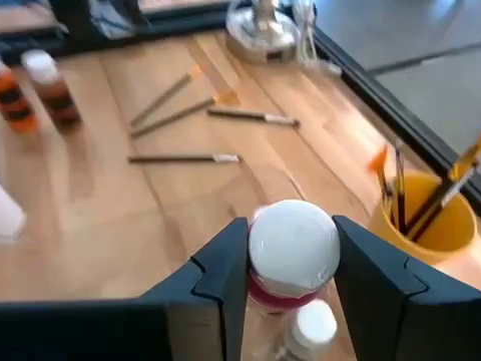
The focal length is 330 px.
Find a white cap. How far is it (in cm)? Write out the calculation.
Position in the image: (39, 64)
Opposite edges: (27, 71), (54, 61)
Apparent span = sqrt((54 - 27)^2 + (71 - 61)^2) = 29 px
True span: about 3.0 cm
Distance from the camera = focal length * true span / apparent span = 330 * 3.0 / 29 = 34.1 cm
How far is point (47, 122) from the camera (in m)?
0.43
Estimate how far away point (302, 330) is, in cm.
21.6
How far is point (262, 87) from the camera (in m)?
0.52
